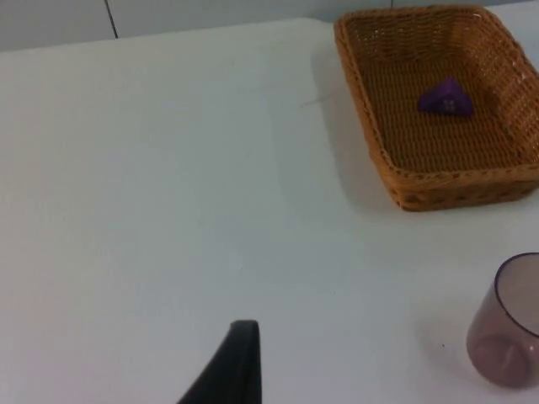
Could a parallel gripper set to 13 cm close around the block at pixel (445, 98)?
yes

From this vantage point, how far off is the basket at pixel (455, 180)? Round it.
about 46 cm

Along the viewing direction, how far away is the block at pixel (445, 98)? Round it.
about 59 cm

